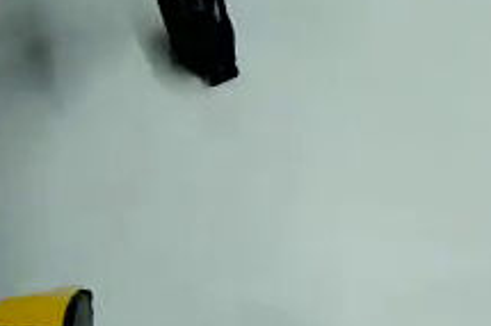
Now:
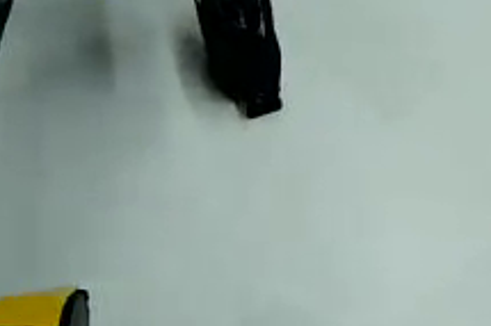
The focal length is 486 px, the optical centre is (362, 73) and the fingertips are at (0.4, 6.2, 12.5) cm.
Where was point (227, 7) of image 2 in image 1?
out of view
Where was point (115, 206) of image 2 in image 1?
[103, 198]
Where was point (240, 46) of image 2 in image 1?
[198, 31]
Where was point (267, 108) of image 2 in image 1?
[227, 77]
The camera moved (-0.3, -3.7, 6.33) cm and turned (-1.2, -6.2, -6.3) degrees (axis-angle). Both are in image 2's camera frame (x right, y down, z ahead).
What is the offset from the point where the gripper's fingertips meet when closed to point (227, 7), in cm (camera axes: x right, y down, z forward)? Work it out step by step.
Same point in image 1: out of view, so can't triangulate
Depth ≈ 28.3 cm
Right of the camera ≈ -8.2 cm
Down from the camera ≈ -4.0 cm
From the fingertips = (right, down, depth) − fingertips = (-8.2, -4.0, 28.3) − (0.4, 6.2, 12.5) = (-8.6, -10.2, 15.8) cm
Between the fingers? no
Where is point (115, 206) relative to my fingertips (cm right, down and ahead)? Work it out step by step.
Same point in image 1: (103, 198)
Lens distortion: too large to triangulate
Depth ≈ 24.4 cm
Right of the camera ≈ -14.1 cm
Down from the camera ≈ 7.6 cm
From the fingertips = (right, down, depth) − fingertips = (-14.1, 7.6, 24.4) − (0.4, 6.2, 12.5) = (-14.5, 1.4, 11.9) cm
Between the fingers? no
